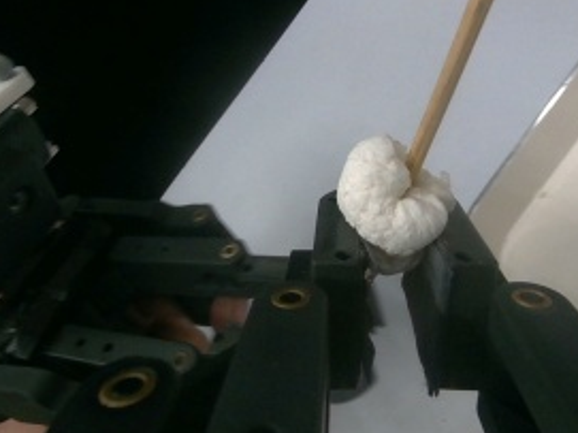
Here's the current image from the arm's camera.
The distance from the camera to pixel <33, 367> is 131 millimeters.
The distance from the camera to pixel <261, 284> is 140 millimeters.
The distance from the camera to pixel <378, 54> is 299 millimeters.
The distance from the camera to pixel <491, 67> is 218 millimeters.
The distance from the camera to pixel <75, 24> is 635 millimeters.
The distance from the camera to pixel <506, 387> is 67 millimeters.
